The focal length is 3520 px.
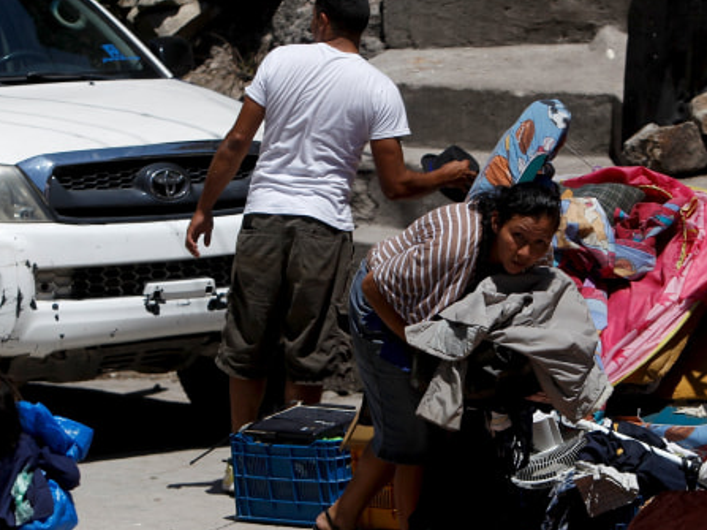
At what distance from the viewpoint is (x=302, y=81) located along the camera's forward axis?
1425 cm

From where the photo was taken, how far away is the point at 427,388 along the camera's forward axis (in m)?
11.0

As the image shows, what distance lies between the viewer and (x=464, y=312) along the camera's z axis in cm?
1082

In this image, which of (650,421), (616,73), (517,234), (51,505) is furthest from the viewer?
(616,73)

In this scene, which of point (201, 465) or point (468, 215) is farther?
point (201, 465)

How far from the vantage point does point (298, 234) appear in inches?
566

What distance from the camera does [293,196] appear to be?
47.3 feet

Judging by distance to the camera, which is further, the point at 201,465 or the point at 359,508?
the point at 201,465

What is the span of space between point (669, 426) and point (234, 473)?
1.89 metres

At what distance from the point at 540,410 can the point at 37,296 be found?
354 cm

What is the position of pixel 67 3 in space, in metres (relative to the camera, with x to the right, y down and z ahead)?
(-1.53, -1.39, 18.82)

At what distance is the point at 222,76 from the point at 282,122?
11.8 meters

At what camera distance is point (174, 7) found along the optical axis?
26.0 m

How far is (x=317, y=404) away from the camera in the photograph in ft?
49.4

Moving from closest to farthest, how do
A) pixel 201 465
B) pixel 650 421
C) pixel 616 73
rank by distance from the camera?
pixel 650 421
pixel 201 465
pixel 616 73

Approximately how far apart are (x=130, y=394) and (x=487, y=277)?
929 cm

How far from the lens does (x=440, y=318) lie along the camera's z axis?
10894mm

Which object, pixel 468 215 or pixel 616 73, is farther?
pixel 616 73

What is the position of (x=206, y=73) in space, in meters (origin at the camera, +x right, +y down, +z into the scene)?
(-1.09, -1.42, 26.14)

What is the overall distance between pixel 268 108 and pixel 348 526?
2.79 m

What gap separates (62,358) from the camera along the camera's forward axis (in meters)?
15.8

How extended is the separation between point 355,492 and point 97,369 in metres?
4.22

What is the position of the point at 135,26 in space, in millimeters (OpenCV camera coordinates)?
(-1623, -1776, 26238)
